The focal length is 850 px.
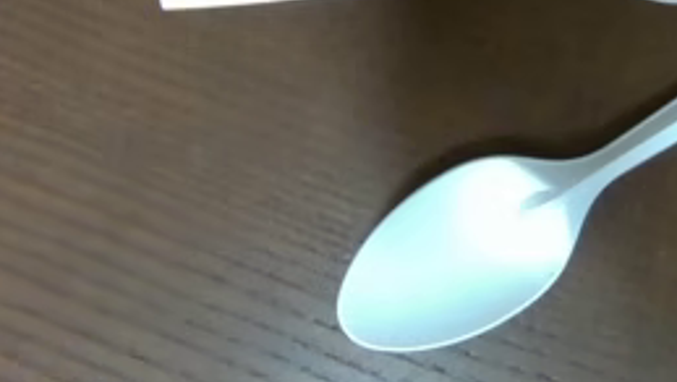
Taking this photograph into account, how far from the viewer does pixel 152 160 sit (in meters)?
0.228

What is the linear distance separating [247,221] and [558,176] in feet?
0.259

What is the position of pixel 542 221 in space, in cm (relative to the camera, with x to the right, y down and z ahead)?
(4.9, 0.7, 19.9)

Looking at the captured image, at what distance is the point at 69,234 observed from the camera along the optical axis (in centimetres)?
23.4

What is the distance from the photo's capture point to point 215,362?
0.748ft

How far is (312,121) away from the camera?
8.59 inches

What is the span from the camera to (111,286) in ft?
0.762

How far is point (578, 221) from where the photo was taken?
19.9 cm

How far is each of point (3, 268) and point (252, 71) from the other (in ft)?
0.264

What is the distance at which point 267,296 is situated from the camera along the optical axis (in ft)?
0.735

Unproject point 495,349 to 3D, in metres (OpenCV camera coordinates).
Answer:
(0.040, 0.040, 0.213)

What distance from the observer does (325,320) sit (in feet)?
0.726

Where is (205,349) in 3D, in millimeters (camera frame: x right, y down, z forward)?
(-32, 39, 228)

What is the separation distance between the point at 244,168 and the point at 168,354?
0.167ft

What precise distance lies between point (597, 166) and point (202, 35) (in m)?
0.104

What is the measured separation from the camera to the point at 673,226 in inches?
7.90
